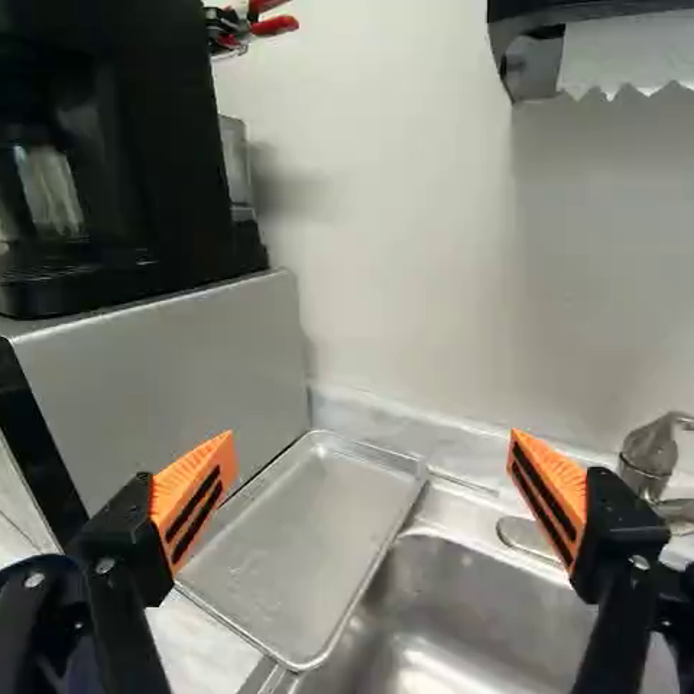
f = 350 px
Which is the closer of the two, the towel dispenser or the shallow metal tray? The towel dispenser
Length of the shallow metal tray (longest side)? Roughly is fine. ~324 mm
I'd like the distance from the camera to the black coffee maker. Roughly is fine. ~383 mm
